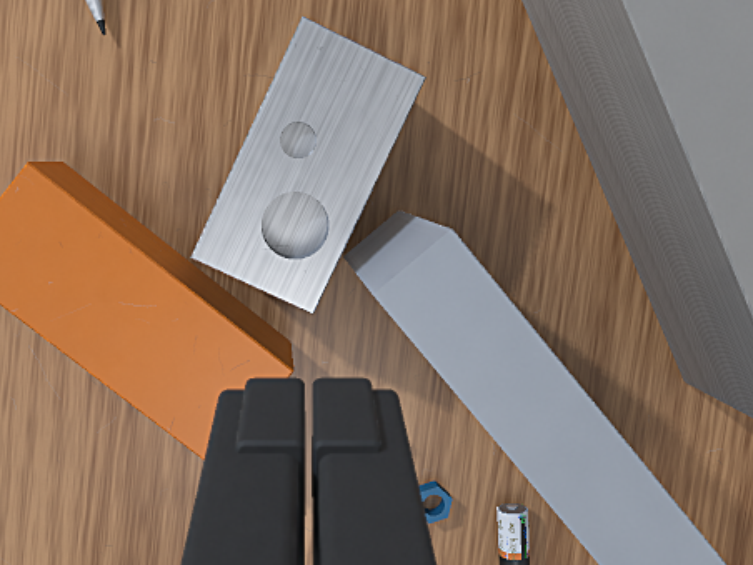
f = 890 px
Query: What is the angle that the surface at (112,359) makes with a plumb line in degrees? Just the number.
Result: 90
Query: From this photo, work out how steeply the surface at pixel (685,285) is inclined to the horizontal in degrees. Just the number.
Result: 90
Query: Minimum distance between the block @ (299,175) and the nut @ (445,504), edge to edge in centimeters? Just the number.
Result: 10.8
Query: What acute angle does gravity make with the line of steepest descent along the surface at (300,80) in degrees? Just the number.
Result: 90
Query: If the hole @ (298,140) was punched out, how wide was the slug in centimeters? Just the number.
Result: 1.4
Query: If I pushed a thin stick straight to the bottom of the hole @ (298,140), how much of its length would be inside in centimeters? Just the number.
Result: 0.5
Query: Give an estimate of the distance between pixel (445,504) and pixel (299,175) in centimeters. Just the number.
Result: 18.0
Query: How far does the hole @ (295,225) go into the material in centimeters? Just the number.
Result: 1.2
